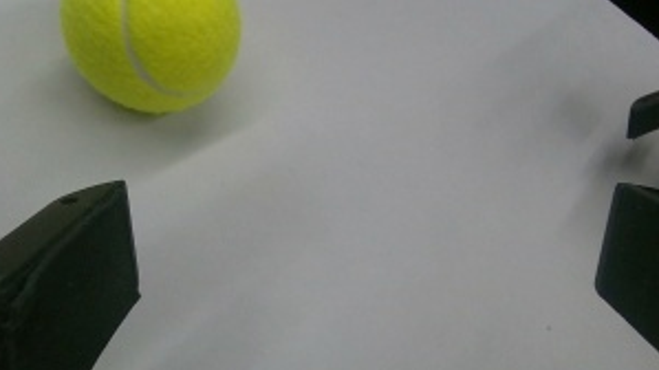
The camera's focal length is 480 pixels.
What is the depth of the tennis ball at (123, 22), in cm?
16.6
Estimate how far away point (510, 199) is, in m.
0.254
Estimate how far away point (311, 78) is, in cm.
24.9
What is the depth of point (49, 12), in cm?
21.2
